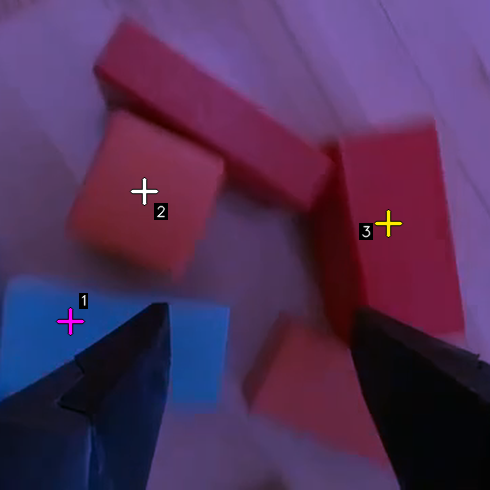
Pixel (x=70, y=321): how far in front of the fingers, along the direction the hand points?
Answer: 0.3 in
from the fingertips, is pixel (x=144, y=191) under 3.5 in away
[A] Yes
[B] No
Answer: [A]
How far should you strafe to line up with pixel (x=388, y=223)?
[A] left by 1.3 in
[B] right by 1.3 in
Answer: [B]
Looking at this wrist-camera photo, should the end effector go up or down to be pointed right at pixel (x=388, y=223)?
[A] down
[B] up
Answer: [B]
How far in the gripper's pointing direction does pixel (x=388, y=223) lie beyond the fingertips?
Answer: 0.5 in
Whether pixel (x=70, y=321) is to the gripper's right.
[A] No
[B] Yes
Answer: [A]
